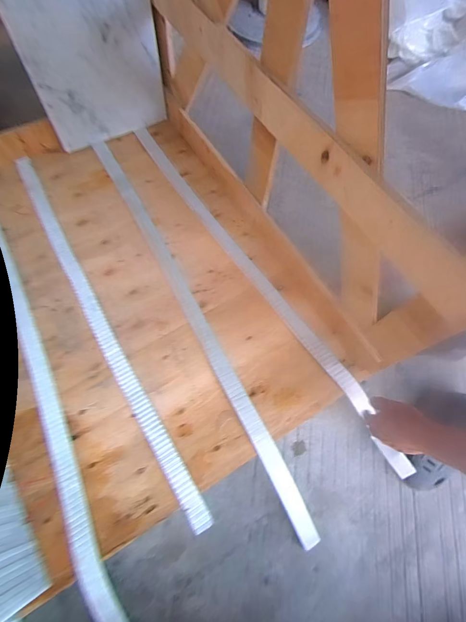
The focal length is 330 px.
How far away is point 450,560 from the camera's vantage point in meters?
0.716

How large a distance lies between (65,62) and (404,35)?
123.5cm

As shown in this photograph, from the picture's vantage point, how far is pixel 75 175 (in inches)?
36.52

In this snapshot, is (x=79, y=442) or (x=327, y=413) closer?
(x=79, y=442)

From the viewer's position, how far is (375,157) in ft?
1.466

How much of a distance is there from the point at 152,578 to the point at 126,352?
455mm

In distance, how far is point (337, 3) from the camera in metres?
0.398

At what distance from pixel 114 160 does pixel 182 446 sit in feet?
2.577

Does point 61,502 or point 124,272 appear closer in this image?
point 61,502

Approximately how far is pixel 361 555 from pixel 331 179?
2.503 ft

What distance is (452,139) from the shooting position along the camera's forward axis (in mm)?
1223

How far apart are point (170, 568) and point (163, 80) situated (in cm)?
120.2

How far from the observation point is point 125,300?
2.532ft

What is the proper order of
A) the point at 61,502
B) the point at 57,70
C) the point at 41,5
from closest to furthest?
1. the point at 61,502
2. the point at 41,5
3. the point at 57,70

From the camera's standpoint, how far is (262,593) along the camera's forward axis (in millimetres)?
665

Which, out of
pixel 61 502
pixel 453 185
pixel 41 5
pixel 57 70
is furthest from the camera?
pixel 453 185

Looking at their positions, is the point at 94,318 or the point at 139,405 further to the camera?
the point at 94,318

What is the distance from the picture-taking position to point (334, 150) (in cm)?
48.4

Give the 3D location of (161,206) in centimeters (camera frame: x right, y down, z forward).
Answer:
(-19.1, -27.6, 87.9)

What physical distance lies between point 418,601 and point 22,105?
1853 millimetres

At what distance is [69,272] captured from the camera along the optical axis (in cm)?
79.5

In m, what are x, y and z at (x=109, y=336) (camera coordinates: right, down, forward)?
(-0.275, 0.057, 0.737)

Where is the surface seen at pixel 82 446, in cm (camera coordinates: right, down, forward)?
(-29.6, 26.7, 65.2)
